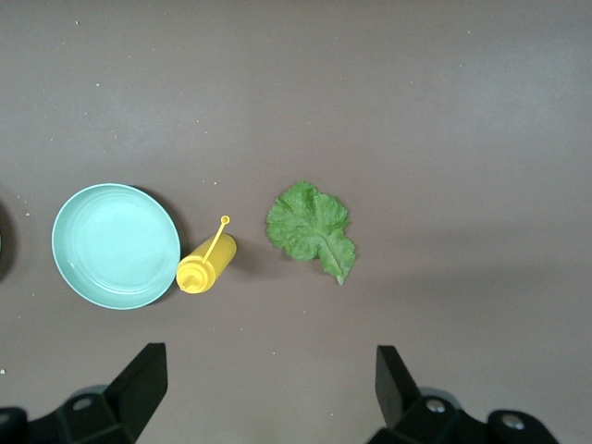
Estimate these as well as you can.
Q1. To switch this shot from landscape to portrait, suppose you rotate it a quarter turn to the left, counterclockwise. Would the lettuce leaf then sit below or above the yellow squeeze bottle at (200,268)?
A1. Above

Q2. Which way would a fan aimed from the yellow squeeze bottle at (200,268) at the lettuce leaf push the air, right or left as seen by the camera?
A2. Right

